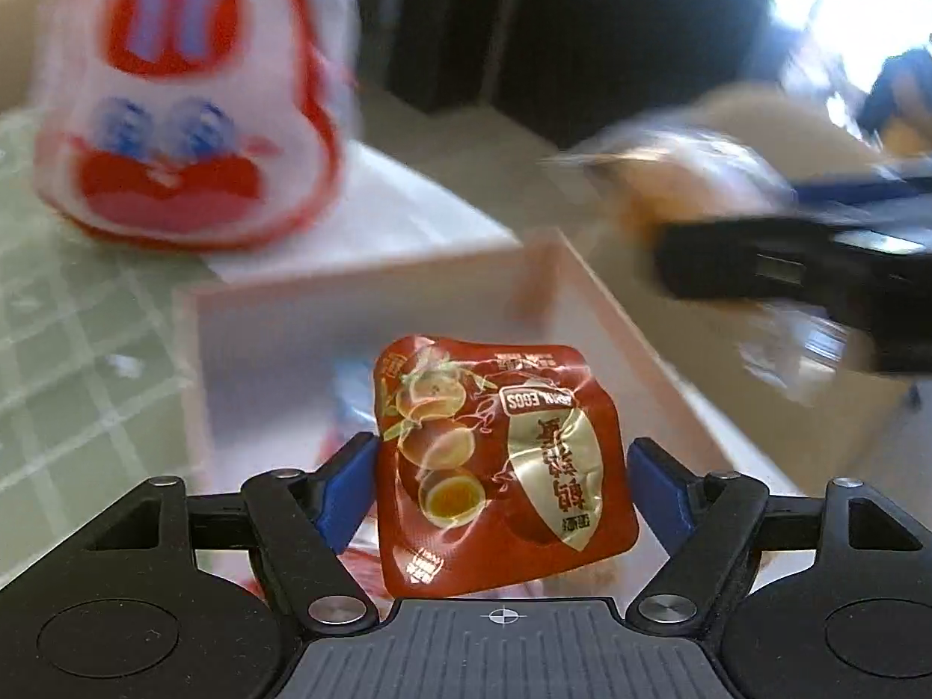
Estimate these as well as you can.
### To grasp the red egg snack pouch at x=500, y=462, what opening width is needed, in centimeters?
around 6.1 cm

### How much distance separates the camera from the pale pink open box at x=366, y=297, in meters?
around 0.264 m

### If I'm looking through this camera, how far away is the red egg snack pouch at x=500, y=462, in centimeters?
around 13.0 cm

